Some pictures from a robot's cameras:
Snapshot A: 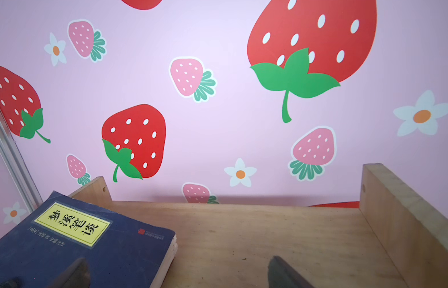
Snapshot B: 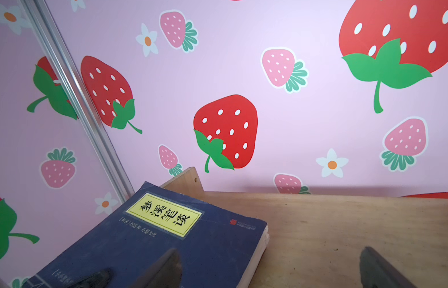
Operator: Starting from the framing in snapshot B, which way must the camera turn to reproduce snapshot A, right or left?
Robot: right
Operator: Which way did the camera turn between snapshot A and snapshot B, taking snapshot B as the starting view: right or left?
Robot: right
